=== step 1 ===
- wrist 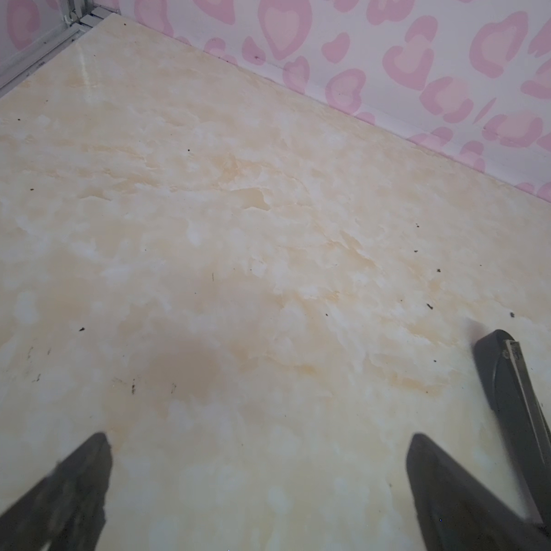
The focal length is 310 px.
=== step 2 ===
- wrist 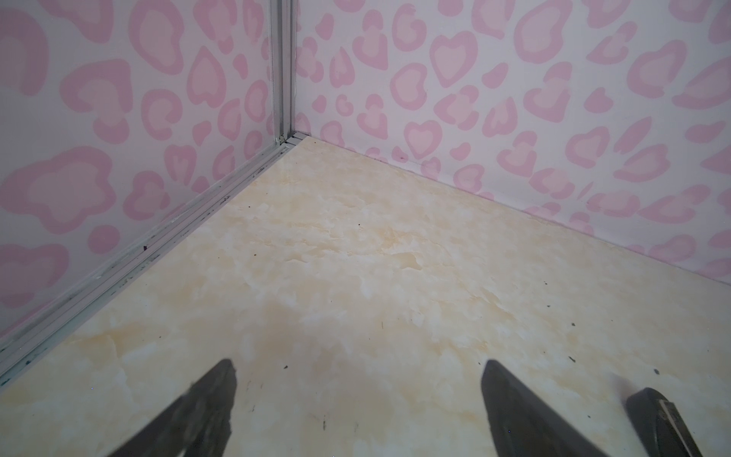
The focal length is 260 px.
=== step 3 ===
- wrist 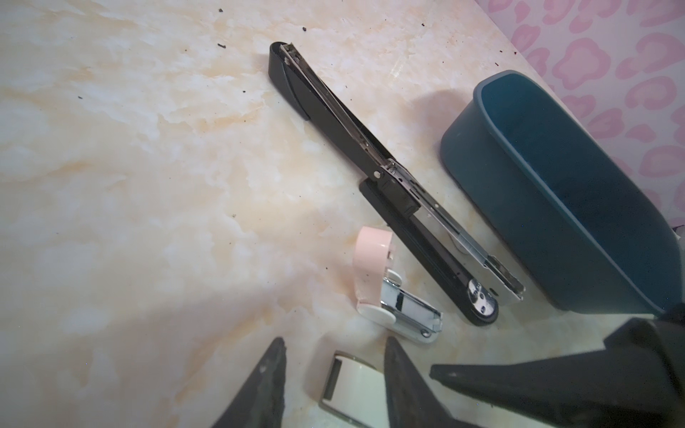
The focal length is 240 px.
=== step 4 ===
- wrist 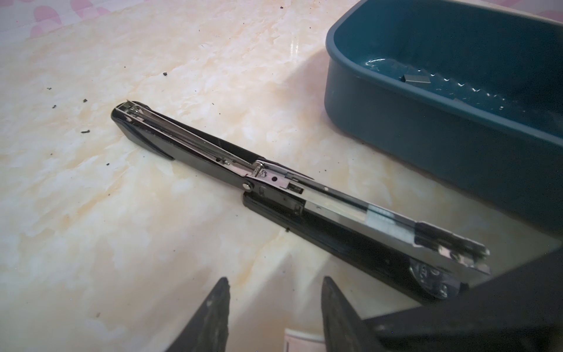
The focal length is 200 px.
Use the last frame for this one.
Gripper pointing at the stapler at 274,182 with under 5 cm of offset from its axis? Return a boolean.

true

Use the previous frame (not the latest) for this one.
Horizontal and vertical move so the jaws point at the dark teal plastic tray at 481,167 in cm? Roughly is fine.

14 cm to the right and 2 cm up in the tool frame.

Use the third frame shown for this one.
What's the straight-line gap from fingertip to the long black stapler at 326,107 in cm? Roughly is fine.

Around 17 cm, I'd say.

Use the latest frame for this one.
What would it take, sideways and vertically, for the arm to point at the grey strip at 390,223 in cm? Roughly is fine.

The move is 7 cm to the right and 1 cm up.

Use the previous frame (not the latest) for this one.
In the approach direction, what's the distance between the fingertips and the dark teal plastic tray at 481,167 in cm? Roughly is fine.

16 cm more.

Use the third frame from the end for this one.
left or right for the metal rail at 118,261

My answer: left.

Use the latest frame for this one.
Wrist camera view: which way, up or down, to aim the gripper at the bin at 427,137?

Up, as the camera sees it.

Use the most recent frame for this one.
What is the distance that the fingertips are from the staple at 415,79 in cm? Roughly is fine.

My estimate: 27 cm.

